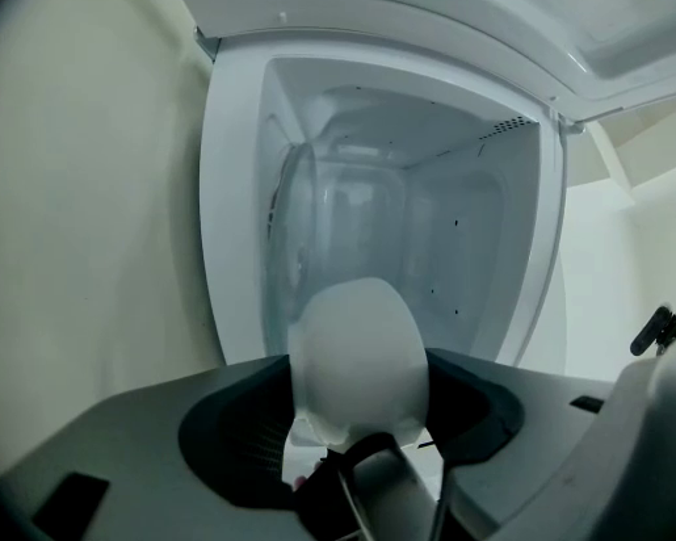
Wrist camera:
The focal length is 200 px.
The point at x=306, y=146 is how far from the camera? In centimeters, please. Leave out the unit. 17.5
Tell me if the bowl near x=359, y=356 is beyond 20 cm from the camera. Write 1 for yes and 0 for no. 0
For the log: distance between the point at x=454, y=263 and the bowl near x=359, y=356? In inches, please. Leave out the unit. 8.1
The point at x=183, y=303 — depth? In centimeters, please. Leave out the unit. 9.9
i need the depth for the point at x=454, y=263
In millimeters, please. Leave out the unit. 218
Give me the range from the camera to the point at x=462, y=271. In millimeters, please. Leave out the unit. 201
